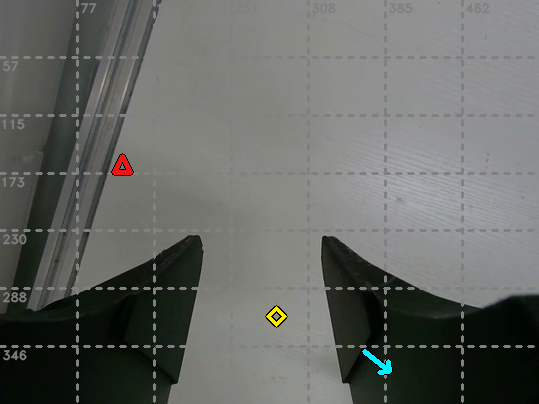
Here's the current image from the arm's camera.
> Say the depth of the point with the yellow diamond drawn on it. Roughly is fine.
The point with the yellow diamond drawn on it sits about 29 cm away.
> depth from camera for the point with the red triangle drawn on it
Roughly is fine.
29 cm, roughly.
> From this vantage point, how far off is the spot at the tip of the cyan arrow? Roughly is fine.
7 cm.
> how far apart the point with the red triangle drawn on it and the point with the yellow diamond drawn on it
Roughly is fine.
Approximately 19 cm.
